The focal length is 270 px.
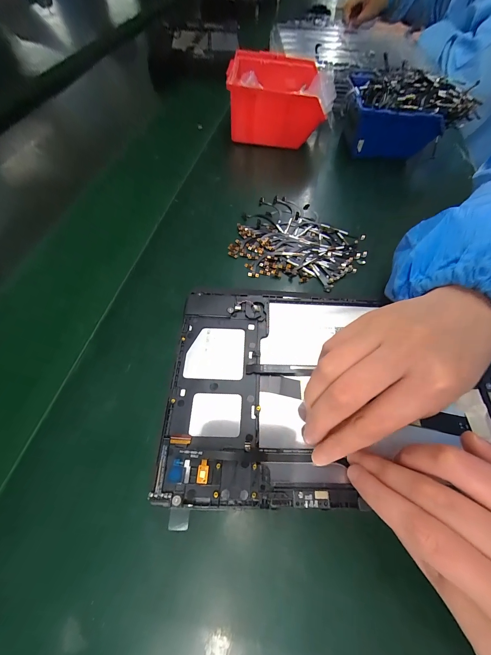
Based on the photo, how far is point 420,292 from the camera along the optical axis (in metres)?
0.180

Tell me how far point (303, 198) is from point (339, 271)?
0.125 metres

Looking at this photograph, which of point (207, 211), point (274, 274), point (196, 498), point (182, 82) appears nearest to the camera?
point (196, 498)

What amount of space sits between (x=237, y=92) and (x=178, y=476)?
0.413m

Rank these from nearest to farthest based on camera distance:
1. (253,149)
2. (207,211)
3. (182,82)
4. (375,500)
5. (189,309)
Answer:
(375,500) < (189,309) < (207,211) < (253,149) < (182,82)

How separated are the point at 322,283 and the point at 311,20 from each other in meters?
0.694

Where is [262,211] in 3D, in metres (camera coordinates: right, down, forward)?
(0.022, -0.138, 0.324)

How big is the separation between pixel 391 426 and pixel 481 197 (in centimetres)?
23.1

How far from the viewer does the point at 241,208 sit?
326 millimetres

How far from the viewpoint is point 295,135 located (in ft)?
1.224

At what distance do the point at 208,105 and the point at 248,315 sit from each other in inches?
20.58

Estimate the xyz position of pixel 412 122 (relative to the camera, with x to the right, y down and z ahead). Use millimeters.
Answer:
(208, -251, 326)

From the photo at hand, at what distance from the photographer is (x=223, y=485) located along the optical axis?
15.2 centimetres

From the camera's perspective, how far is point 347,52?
17.17 inches

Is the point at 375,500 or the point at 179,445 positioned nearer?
the point at 375,500

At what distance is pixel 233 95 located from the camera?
0.342 m

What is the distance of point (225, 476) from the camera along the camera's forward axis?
155mm

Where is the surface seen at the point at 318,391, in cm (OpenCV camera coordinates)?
(4.3, 3.7, 14.8)

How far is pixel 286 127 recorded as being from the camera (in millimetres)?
363

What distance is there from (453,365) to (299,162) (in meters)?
0.388

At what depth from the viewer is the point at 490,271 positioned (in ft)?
0.496

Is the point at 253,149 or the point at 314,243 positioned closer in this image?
the point at 314,243

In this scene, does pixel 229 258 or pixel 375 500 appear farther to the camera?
pixel 229 258
